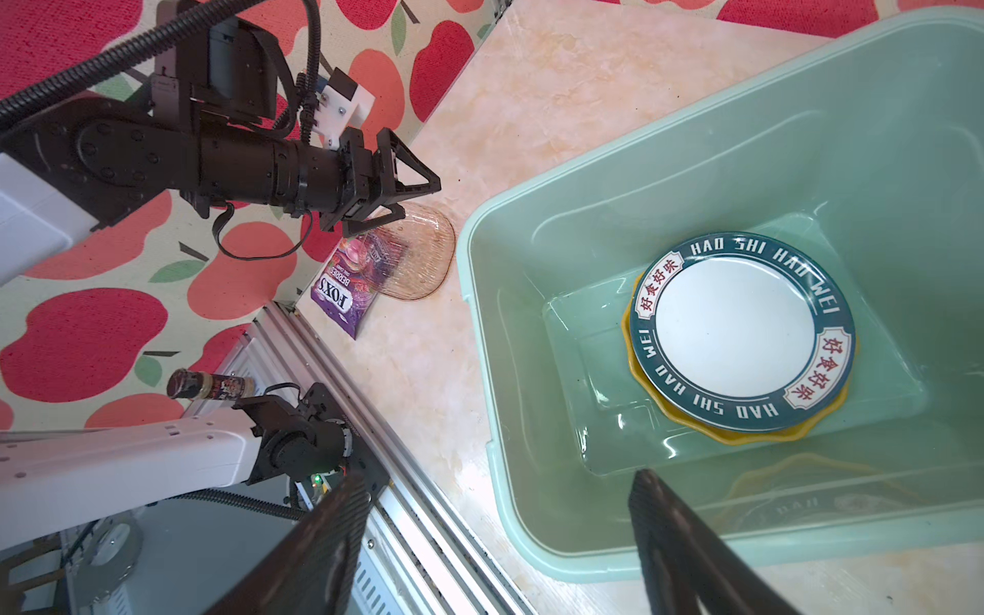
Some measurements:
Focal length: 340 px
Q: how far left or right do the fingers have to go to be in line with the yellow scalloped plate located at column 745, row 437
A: right by 22.7 cm
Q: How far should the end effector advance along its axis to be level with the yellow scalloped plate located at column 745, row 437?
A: 15.8 cm
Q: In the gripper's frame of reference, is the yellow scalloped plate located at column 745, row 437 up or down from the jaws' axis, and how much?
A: down by 16.2 cm
